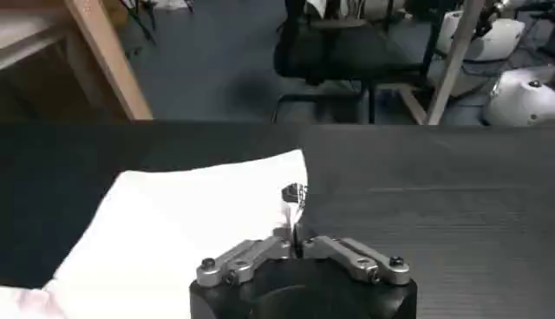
1. How far into the scene is the spot at pixel [506, 163], counting from the camera?
Options: 0.62 m | 0.26 m | 0.41 m | 0.95 m
0.26 m
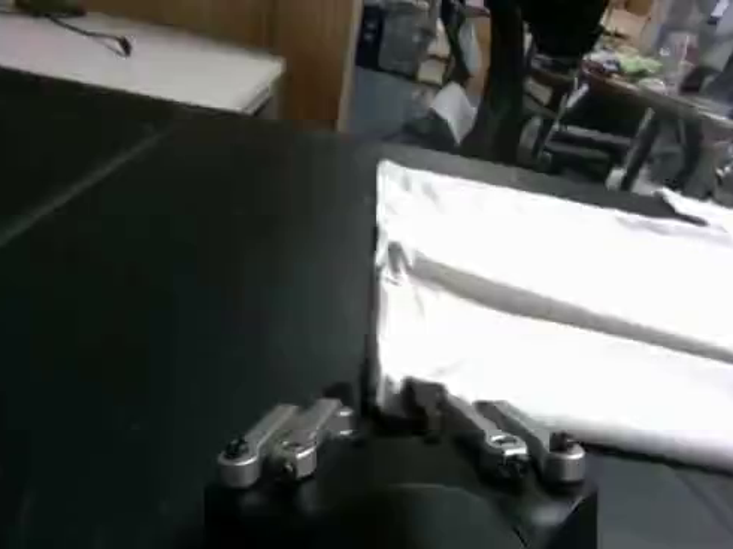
2. How far into the scene is the T-shirt at [603, 314], counting from the camera?
Options: 0.33 m | 0.53 m | 0.13 m | 0.20 m
0.33 m
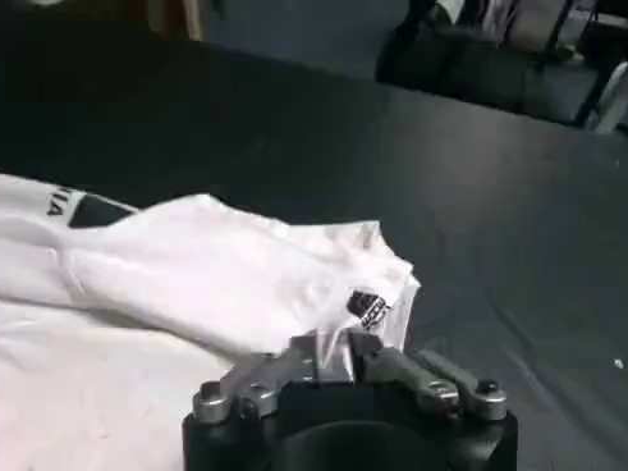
3. How far into the scene is the spot at pixel [273, 156], counting from the camera?
Options: 0.57 m | 0.40 m
0.40 m
